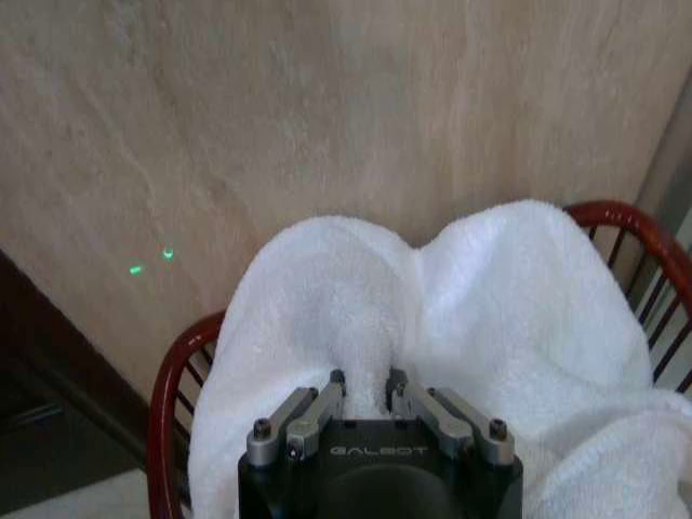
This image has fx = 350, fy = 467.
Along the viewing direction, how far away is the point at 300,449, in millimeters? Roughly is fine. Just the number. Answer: 130
